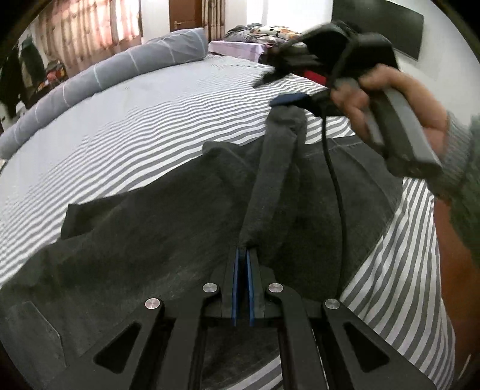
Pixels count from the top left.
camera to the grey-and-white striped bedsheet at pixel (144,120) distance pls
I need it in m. 0.321 metres.
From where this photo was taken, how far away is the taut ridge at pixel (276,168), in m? 0.179 metres.
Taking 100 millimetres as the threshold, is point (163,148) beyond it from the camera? Yes.
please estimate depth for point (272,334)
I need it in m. 0.122 metres.
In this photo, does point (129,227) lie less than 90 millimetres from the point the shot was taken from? No.
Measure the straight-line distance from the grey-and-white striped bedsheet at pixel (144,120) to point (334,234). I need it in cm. 39.1 centimetres.
